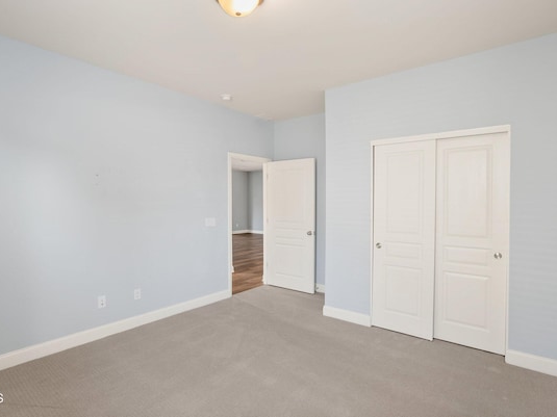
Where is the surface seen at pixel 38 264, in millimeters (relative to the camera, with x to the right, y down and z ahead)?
(-2189, 510, 2670)

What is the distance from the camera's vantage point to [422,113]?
3314mm

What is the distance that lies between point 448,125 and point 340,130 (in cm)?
112

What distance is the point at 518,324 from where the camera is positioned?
2854 mm

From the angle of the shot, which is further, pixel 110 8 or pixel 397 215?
pixel 397 215

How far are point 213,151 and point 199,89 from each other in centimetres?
88

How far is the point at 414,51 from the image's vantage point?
2.95m

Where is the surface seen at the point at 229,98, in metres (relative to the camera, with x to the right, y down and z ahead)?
(-0.67, -1.48, 4.10)

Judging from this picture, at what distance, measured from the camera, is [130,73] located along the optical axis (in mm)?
3283

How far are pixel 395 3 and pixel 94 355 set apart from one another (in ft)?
12.5

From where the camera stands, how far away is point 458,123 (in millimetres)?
3128

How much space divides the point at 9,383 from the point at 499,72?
16.1 feet

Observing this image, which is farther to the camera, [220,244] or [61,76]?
[220,244]

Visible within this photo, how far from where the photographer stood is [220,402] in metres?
2.19

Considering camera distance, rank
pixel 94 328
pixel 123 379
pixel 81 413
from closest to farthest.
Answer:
pixel 81 413 → pixel 123 379 → pixel 94 328

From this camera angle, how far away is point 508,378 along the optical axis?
2645 mm

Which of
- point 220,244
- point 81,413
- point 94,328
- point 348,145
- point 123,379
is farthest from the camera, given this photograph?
point 220,244

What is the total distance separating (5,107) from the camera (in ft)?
8.19

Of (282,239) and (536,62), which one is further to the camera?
(282,239)

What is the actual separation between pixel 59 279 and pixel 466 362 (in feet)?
12.6

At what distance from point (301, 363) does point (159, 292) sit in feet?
6.32

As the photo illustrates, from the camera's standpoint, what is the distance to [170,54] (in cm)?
286

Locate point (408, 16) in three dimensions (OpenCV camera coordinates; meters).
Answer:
(0.96, -1.44, 2.38)
